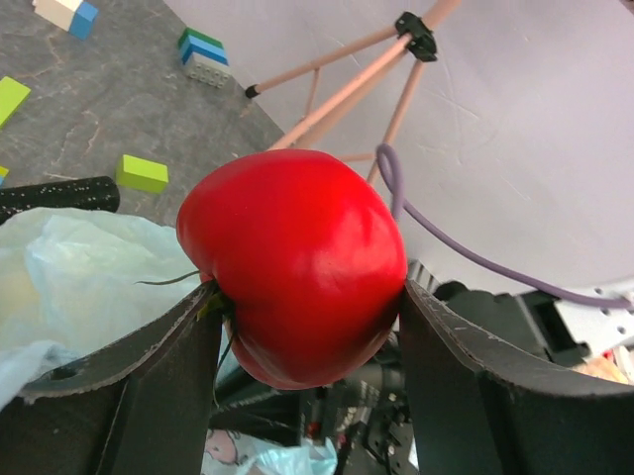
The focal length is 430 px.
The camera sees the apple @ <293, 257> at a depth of 12.2 centimeters.
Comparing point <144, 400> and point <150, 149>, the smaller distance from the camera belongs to point <144, 400>.
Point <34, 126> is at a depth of 44.2 centimeters.
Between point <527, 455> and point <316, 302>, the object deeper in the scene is point <316, 302>.
